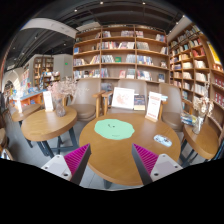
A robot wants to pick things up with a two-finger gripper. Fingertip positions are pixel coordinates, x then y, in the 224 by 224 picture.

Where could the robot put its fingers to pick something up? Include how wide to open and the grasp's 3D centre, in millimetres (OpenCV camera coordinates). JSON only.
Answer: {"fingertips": [[162, 144], [168, 138]], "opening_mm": 85, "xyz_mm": [301, 168, 405]}

